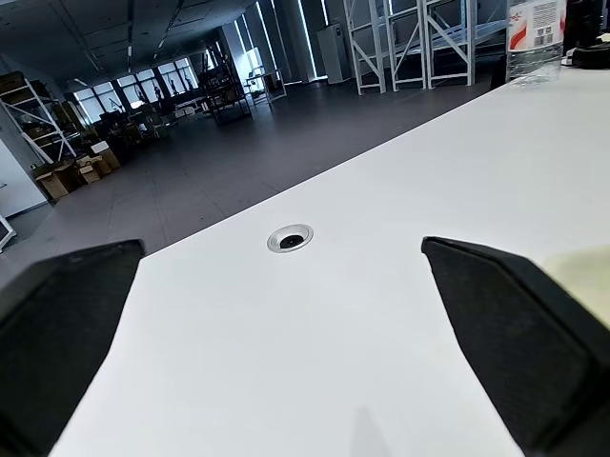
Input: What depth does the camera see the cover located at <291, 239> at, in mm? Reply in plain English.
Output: Close to 372 mm.
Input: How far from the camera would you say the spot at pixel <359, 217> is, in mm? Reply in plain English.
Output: I'd say 371 mm.
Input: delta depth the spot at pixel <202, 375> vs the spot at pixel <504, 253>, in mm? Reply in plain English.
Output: I'd say 172 mm.
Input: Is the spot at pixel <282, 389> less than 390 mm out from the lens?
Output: Yes.
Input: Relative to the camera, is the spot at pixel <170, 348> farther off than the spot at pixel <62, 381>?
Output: Yes.
